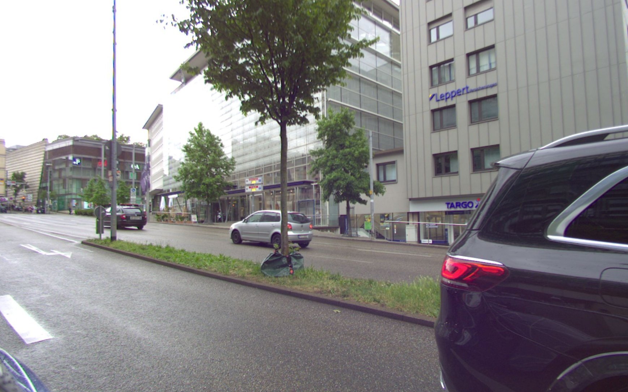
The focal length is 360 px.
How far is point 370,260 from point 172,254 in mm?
5609

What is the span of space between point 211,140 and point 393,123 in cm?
2065

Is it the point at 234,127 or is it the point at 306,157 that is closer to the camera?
the point at 306,157

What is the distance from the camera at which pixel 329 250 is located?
45.5 ft

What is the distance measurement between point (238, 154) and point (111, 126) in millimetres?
31307

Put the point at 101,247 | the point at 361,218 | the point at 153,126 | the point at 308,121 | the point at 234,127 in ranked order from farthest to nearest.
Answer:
the point at 153,126 > the point at 234,127 > the point at 361,218 > the point at 101,247 > the point at 308,121

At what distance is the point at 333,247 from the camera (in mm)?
15231

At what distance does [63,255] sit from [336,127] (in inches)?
571

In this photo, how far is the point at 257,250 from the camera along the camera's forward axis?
1321 cm

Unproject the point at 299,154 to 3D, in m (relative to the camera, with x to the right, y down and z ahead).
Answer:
(-1.38, -3.86, 34.69)

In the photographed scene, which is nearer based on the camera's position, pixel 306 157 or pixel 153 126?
pixel 306 157

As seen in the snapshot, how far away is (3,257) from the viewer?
10337mm

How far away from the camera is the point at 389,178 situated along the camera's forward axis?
2888 centimetres

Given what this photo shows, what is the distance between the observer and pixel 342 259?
11075mm

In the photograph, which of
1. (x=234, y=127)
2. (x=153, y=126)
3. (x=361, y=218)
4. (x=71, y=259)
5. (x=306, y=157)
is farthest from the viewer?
(x=153, y=126)

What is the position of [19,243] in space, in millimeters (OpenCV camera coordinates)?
(-11375, 1797, 13918)

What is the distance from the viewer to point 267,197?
41.9 metres

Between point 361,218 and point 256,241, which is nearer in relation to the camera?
point 256,241

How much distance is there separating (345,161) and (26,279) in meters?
16.0

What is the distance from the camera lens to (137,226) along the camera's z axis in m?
22.2

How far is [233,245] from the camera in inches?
589

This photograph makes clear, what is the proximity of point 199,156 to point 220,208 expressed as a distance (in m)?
13.7

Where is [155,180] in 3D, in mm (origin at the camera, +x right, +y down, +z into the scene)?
(-32827, -3068, 75041)
